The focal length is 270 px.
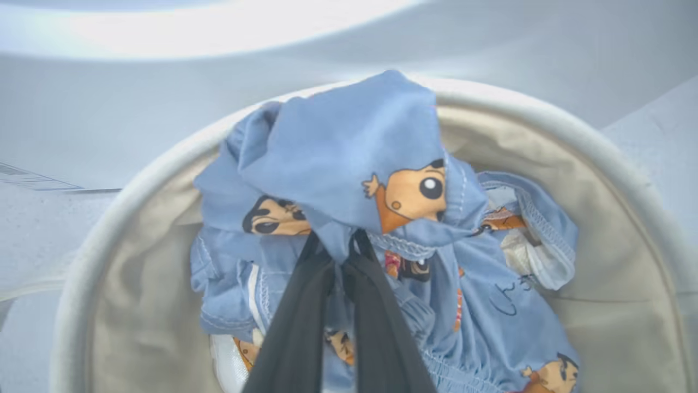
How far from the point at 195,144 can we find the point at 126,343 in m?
0.13

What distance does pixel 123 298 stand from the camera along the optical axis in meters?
0.16

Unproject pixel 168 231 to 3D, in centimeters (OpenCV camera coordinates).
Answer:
(-11.8, 2.8, 17.7)

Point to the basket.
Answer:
(617, 235)

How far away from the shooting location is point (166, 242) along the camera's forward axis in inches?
6.97

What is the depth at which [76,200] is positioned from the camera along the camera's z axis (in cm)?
34.2

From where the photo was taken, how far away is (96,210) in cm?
33.8

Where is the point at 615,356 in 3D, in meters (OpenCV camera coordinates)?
(0.145, 0.089, 0.135)

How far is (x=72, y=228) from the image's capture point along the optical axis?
1.085ft

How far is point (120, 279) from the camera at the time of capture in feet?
0.52

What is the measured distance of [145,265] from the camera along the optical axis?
0.17 meters

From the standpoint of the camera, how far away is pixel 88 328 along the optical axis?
0.14m

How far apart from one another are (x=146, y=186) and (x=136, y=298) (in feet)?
0.26
